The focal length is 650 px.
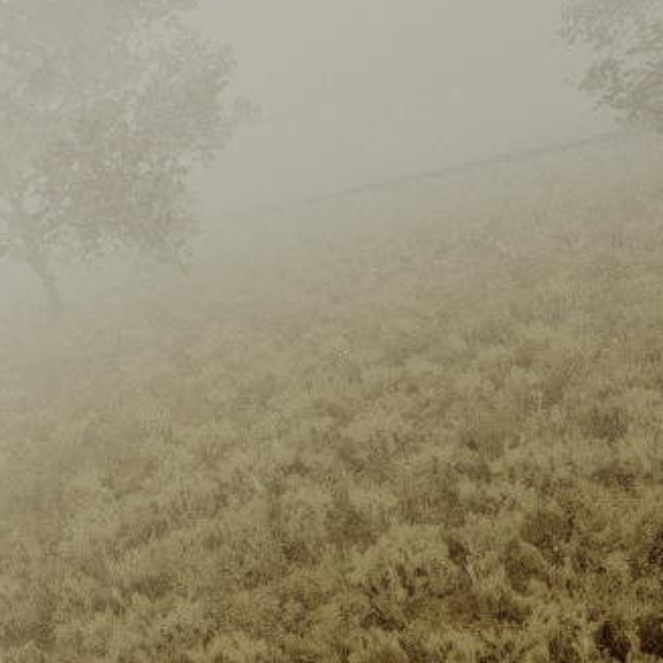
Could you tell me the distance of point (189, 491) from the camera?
7526 millimetres

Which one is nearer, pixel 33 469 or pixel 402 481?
pixel 402 481

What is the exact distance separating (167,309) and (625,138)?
74.4 feet

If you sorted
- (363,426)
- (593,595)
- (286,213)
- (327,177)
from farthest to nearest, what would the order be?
(327,177) → (286,213) → (363,426) → (593,595)

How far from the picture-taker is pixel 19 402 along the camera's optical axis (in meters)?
12.0

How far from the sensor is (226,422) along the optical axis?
8308mm

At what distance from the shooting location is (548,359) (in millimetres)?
9219

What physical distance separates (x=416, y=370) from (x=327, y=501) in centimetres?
335

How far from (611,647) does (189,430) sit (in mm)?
5300

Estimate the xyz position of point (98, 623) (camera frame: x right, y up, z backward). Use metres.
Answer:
(-2.00, -2.49, -5.21)

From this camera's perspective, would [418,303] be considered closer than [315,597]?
No

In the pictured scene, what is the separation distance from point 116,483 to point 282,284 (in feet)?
33.7

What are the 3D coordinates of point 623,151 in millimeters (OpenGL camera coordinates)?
(11311, 7057, -27738)

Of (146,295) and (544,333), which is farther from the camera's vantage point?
(146,295)

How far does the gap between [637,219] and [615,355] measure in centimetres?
784

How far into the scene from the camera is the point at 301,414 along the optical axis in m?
8.64

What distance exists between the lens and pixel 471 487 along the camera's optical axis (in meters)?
6.45

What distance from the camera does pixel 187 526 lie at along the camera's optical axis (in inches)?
277

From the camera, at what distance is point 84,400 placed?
11.1m

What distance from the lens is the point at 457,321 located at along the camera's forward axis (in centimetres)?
1149

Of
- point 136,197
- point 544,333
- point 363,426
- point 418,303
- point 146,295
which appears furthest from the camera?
point 146,295

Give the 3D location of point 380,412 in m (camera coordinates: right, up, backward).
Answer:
(0.51, -0.93, -7.41)

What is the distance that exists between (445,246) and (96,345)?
8760 millimetres
